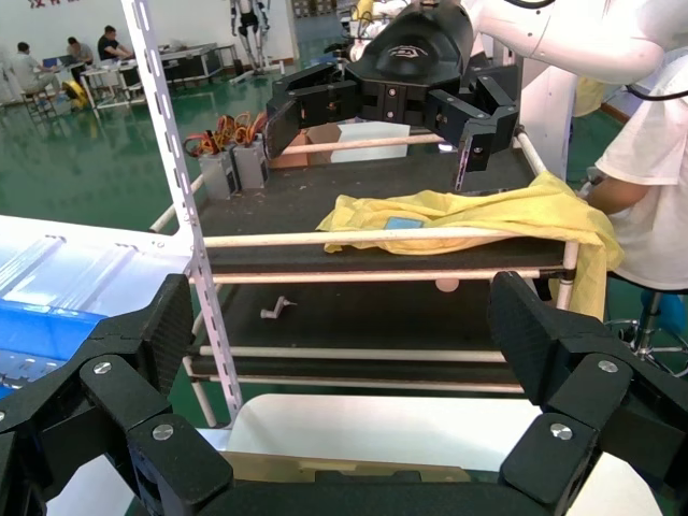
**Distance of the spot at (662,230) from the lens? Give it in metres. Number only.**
1.083

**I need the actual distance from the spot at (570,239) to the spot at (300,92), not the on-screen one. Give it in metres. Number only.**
0.911

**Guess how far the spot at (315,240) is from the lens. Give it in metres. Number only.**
1.168

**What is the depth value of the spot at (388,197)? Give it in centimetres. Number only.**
144.8

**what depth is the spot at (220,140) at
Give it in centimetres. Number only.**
156.6

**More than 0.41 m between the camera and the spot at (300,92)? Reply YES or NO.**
NO

